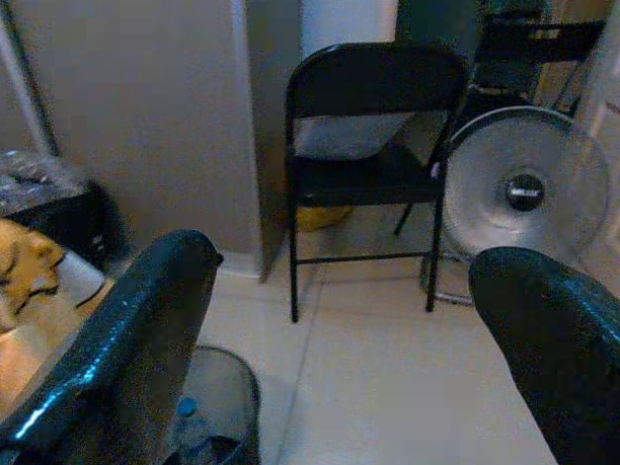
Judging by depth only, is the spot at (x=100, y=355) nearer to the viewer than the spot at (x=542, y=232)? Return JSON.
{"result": true}
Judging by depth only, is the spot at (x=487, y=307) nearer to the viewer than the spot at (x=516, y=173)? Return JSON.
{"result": true}
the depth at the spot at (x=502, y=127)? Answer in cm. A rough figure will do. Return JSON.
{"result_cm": 108}
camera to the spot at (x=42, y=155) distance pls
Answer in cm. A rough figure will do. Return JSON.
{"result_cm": 119}
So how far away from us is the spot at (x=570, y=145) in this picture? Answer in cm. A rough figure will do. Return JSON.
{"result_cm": 105}
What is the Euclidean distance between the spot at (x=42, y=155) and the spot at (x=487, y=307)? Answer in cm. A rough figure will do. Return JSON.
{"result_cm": 138}
